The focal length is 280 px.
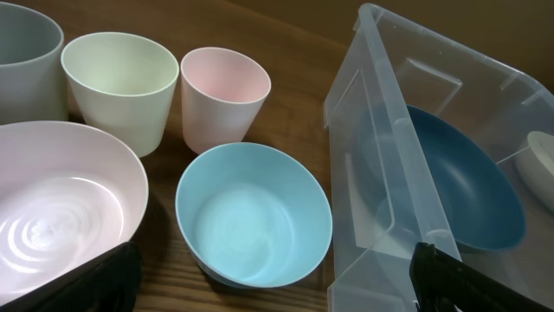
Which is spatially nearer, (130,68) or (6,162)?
(6,162)

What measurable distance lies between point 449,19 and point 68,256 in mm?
717

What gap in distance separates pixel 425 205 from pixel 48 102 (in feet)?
0.84

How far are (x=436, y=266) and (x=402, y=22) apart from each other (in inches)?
13.24

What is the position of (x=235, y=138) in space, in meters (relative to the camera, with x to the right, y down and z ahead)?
(-0.039, -0.017, 0.257)

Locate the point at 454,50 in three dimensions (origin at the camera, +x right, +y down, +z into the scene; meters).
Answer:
(0.226, -0.136, 0.357)

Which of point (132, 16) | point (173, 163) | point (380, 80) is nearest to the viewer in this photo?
point (380, 80)

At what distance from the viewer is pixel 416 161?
0.16 m

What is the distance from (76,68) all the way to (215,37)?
0.26 meters

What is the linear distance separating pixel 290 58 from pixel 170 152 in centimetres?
28.6

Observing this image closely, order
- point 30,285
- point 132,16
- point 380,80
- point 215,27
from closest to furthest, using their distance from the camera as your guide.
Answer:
point 30,285 < point 380,80 < point 132,16 < point 215,27

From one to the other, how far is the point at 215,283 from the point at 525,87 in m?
0.45

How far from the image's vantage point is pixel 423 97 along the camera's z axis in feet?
1.32

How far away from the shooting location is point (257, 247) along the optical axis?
23.3cm

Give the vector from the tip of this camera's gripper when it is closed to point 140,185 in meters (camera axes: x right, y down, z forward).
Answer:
(-0.091, -0.015, 0.092)

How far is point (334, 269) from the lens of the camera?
0.803 ft

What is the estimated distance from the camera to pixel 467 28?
586mm

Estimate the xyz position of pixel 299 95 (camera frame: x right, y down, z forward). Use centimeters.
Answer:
(3.0, -8.8, 40.6)

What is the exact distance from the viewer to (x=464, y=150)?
0.34 m

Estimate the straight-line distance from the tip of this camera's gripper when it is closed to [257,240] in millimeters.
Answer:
148

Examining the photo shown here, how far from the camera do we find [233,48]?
1.408 feet

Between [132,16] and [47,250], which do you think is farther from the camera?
[132,16]

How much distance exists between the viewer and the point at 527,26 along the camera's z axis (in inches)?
23.15

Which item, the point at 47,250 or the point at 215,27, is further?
the point at 215,27

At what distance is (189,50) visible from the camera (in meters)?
0.38

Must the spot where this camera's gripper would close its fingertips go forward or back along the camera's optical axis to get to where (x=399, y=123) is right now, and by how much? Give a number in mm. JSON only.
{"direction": "forward", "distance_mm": 89}

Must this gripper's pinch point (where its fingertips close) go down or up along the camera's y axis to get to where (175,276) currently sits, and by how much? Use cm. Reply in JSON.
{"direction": "down", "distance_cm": 5.2}
